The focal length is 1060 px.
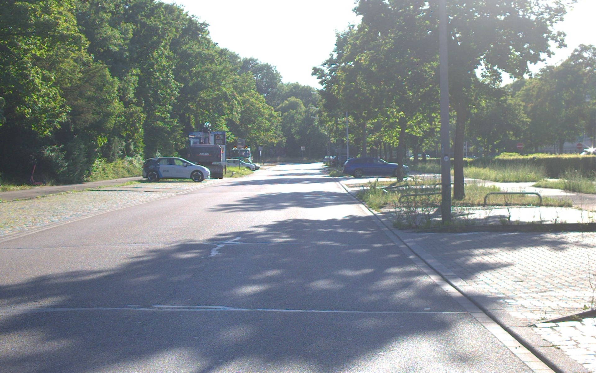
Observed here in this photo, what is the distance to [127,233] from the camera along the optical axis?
68.6 feet

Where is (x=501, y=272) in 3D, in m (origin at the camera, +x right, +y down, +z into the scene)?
(2.67, 1.15, 13.81)

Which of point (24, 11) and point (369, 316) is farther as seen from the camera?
point (24, 11)

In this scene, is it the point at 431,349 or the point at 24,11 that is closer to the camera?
the point at 431,349

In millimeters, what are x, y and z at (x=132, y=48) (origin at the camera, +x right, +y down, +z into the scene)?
(-12063, -9796, 78416)

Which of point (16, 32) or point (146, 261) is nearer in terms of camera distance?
point (146, 261)

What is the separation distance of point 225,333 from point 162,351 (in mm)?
949

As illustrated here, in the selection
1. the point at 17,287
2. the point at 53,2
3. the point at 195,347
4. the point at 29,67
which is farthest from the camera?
the point at 53,2

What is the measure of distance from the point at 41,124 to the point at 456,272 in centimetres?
4403

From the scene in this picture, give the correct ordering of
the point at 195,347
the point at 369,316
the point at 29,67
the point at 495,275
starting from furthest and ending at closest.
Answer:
the point at 29,67 → the point at 495,275 → the point at 369,316 → the point at 195,347

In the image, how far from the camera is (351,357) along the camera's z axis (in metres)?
8.04

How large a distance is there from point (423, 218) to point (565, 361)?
13.6 meters

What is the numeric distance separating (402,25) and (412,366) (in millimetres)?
24610

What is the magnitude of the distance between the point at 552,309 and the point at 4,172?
4538cm

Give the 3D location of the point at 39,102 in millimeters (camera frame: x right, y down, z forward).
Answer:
(-11486, -3548, 47564)

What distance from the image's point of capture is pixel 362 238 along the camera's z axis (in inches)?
755

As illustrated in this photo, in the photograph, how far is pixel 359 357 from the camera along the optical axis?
813 centimetres

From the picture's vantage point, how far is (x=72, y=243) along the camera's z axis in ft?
61.3

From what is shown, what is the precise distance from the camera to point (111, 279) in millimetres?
13044

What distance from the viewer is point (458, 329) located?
9.36m

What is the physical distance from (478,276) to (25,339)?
21.2 feet

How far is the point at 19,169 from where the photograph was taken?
2189 inches

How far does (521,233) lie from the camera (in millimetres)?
19329
